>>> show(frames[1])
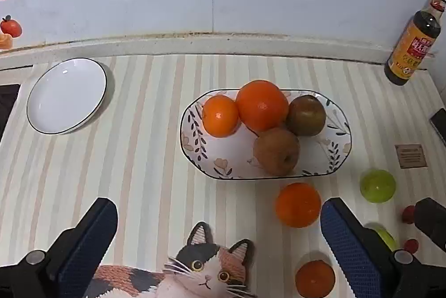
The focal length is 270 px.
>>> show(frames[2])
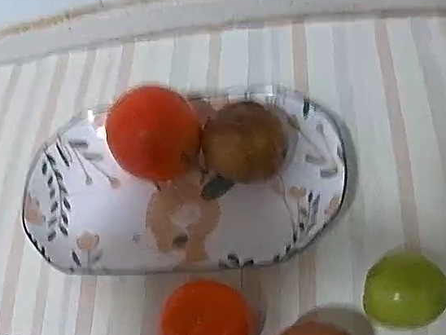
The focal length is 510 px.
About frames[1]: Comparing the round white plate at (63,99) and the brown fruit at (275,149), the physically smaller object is the brown fruit.
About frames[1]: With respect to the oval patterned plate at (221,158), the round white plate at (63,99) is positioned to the left in the frame.
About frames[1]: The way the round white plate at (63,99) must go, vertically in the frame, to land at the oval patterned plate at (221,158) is down.
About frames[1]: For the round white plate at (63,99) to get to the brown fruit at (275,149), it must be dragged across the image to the right.
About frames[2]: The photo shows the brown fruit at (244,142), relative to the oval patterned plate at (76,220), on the right.
